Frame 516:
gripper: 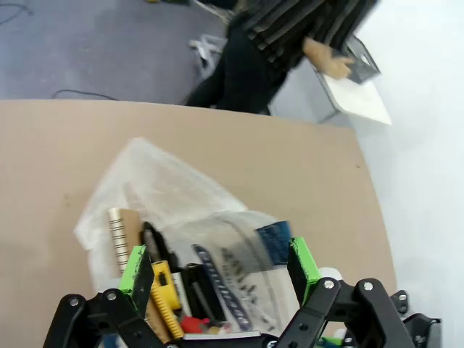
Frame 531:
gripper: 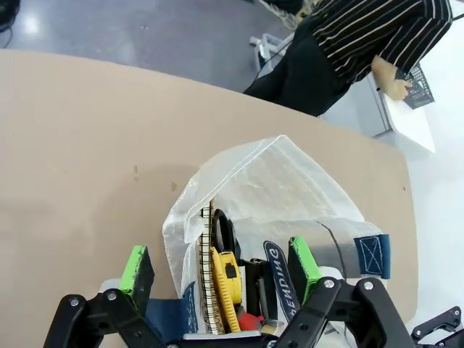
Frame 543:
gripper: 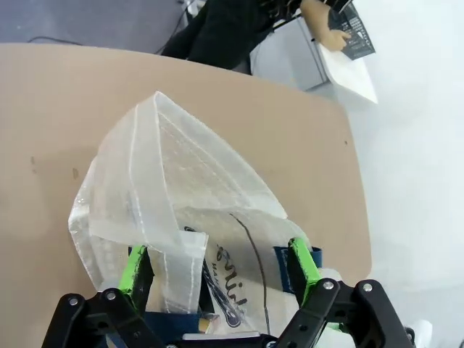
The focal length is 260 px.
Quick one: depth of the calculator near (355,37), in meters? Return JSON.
{"answer_m": 0.97}
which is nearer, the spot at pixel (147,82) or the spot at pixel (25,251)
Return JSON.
{"answer": "spot at pixel (25,251)"}
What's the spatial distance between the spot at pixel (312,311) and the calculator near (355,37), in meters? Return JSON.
{"answer_m": 1.26}
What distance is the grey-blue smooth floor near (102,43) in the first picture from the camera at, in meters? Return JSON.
{"answer_m": 1.47}
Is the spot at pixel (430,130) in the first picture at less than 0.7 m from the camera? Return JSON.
{"answer": false}
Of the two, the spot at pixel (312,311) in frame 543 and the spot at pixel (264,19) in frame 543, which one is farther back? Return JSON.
{"answer": "spot at pixel (264,19) in frame 543"}
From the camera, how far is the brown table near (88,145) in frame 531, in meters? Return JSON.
{"answer_m": 0.32}
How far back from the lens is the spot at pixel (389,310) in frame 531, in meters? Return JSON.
{"answer_m": 0.08}
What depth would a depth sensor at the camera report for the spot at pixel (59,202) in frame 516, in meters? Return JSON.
{"answer_m": 0.32}
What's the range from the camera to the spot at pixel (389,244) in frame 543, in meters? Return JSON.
{"answer_m": 1.28}
